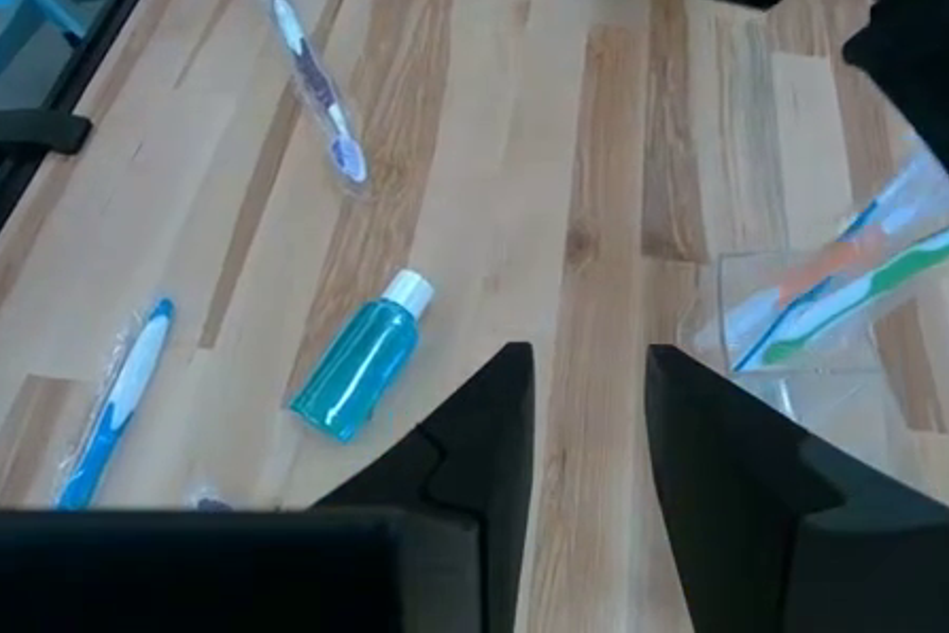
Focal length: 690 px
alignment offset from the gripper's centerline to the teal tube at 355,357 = 0.094 metres to the left, 0.112 metres down
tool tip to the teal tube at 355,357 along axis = 0.204 metres
